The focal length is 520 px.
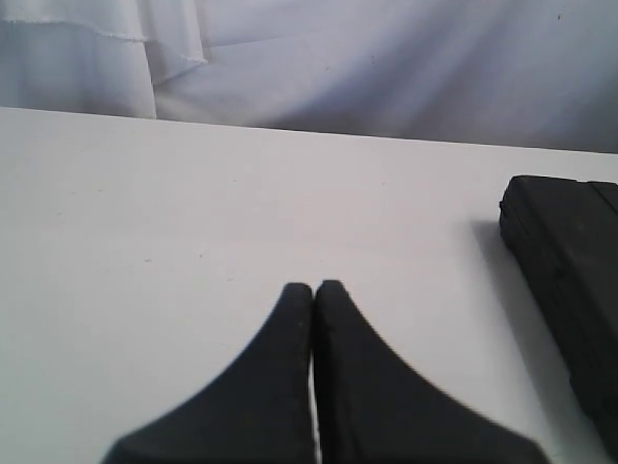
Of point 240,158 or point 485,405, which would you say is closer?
point 485,405

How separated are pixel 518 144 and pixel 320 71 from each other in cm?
36.4

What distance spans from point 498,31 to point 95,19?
600 millimetres

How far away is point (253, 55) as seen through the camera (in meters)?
0.81

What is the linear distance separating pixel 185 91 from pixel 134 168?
0.34 meters

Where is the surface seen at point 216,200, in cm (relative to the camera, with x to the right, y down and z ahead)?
(-9.2, -3.2, 51.5)

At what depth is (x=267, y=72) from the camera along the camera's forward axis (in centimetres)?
82.6

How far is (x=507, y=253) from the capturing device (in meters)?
0.47

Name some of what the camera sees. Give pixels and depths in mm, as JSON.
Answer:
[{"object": "case", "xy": [592, 288], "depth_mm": 344}]

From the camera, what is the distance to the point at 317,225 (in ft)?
1.60

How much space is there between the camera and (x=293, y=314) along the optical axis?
10.0 cm

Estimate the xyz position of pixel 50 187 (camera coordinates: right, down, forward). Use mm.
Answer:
(-256, -44, 517)

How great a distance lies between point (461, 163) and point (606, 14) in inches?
15.65

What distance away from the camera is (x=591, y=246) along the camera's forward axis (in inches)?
15.04

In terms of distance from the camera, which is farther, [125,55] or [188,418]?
[125,55]

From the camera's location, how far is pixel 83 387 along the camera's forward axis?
1.084 feet

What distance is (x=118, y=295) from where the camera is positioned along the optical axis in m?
0.40

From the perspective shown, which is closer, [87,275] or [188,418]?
[188,418]
